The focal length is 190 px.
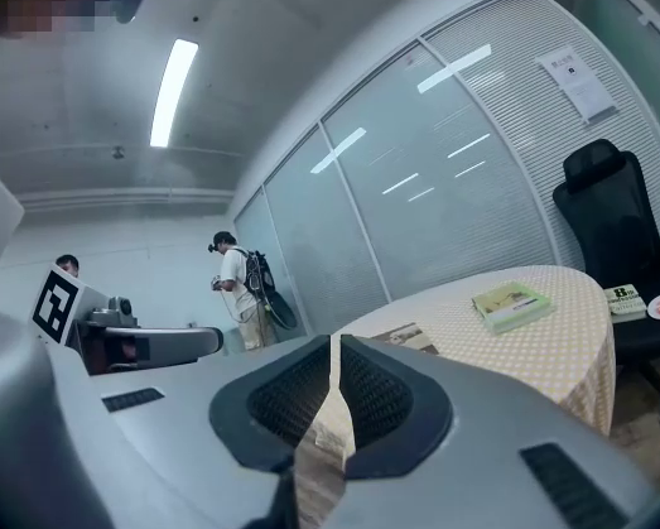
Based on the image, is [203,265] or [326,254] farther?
[203,265]

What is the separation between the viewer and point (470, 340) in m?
0.40

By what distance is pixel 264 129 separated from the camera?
2000mm

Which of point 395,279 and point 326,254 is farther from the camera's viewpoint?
point 326,254

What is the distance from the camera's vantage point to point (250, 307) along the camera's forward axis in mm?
1759

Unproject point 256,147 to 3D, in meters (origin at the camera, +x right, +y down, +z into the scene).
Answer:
(-0.990, -1.538, 2.165)

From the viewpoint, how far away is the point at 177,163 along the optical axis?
2288 millimetres

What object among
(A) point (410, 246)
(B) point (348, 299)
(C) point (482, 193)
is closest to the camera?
(C) point (482, 193)

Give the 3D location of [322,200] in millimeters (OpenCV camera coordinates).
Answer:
(-69, -568, 1620)

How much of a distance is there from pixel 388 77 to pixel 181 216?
10.750 ft

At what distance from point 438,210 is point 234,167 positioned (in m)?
3.02

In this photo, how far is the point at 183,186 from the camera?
2440mm

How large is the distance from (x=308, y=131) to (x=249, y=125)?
1.37 metres

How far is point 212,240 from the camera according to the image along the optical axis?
2.79m

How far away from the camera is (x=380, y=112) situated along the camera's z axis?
111.2cm

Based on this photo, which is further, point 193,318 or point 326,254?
point 193,318

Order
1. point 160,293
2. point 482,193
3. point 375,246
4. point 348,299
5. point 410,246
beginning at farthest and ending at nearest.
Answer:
point 160,293
point 348,299
point 375,246
point 410,246
point 482,193

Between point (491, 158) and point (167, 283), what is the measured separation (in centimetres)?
361.1

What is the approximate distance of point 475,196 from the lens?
883mm

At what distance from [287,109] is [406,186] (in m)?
1.67

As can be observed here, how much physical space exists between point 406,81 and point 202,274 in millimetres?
3284

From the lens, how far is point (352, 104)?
48.42 inches

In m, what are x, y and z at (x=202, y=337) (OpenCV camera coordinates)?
(-0.106, 0.063, 0.140)
